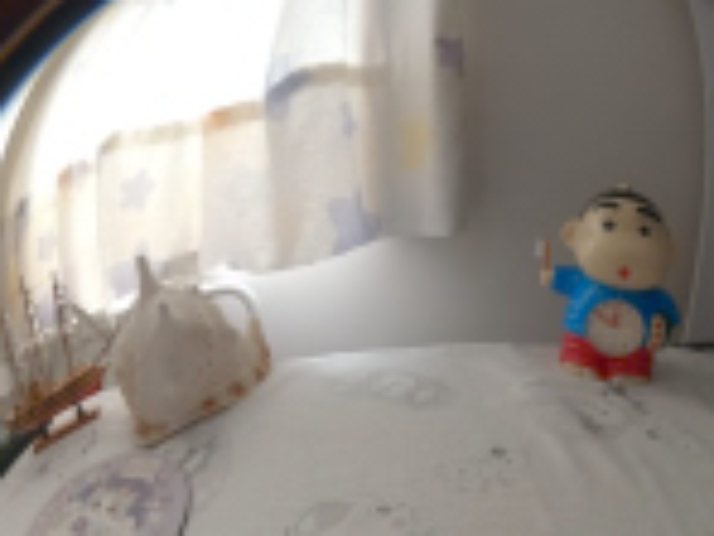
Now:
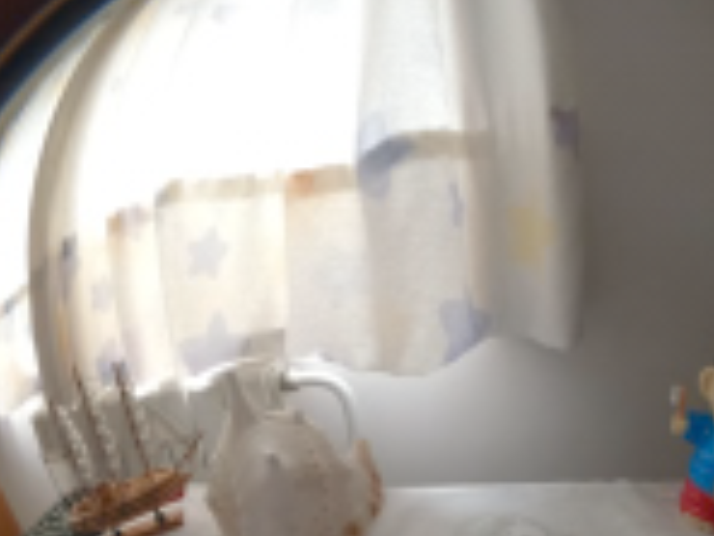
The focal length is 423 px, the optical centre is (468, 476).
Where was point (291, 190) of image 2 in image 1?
[209, 125]
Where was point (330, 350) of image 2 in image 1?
[236, 258]
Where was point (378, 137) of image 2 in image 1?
[283, 73]
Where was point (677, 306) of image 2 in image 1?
[565, 202]
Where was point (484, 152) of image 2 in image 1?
[380, 81]
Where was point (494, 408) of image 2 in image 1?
[388, 303]
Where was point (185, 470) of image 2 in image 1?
[103, 363]
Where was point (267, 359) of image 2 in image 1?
[183, 279]
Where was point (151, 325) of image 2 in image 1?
[87, 262]
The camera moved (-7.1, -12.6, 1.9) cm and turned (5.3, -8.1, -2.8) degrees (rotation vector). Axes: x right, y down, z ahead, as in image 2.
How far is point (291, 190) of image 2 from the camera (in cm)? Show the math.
In image 1: (209, 125)
Lens distortion: too large to triangulate
Estimated depth ~ 44.4 cm
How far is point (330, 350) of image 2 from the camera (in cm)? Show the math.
In image 1: (236, 258)
Lens distortion: too large to triangulate
Estimated depth ~ 59.1 cm
